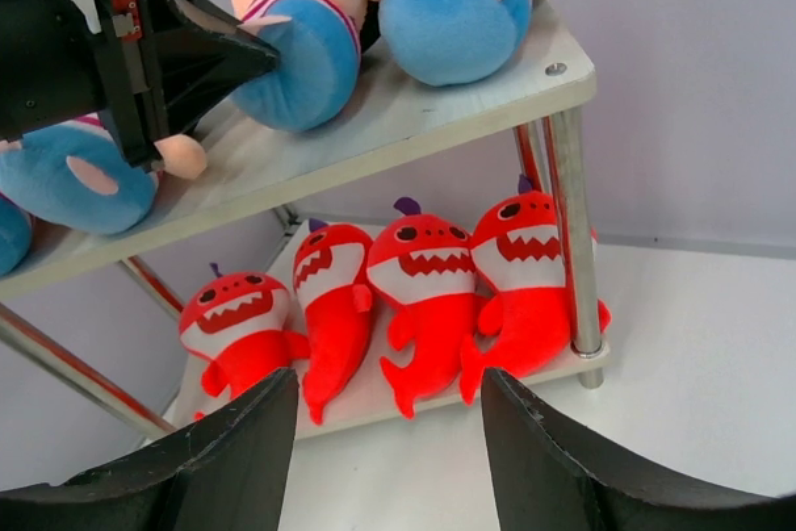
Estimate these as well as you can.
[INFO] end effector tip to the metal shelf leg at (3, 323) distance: 416 mm.
